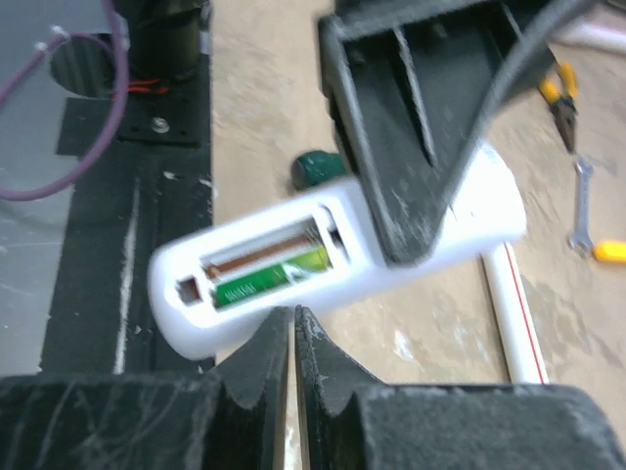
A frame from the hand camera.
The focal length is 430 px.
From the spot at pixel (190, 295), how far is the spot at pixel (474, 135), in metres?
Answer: roughly 0.115 m
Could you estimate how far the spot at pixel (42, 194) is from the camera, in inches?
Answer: Its depth is about 11.2 in.
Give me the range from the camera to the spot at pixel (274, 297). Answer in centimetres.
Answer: That's 15.1 cm.
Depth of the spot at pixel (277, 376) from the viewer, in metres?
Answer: Roughly 0.084 m.
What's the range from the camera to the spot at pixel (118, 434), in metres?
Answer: 0.030 m.
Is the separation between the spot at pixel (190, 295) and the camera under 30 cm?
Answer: Yes.
